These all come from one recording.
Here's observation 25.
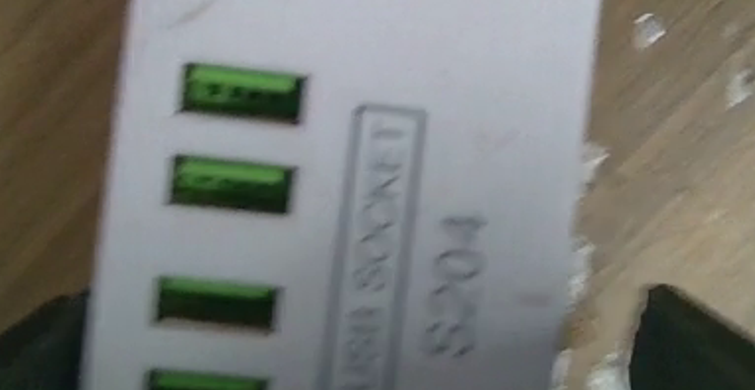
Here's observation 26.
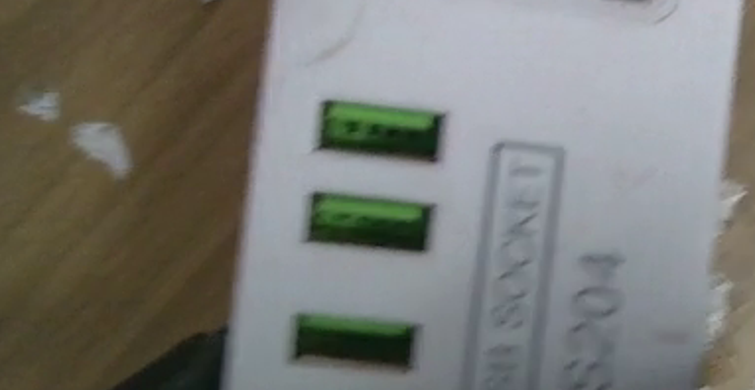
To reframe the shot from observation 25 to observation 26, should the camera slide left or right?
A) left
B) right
A)

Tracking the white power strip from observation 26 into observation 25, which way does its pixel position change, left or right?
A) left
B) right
A)

